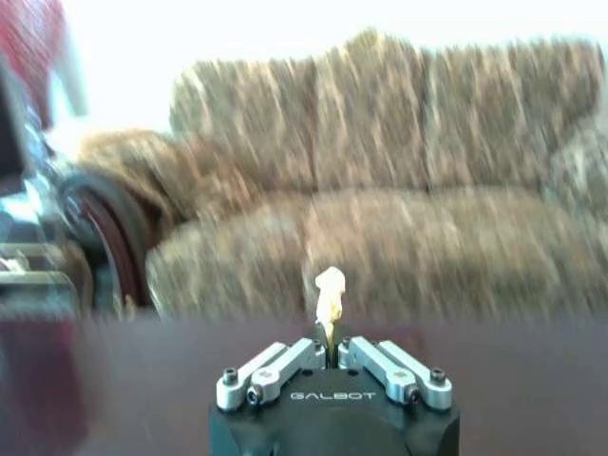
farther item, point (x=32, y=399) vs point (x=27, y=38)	Point (x=27, y=38).
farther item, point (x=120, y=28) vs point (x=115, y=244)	Point (x=120, y=28).
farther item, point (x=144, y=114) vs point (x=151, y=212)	Point (x=144, y=114).
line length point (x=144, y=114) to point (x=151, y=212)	1.02 meters.
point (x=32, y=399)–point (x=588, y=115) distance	2.03 meters.
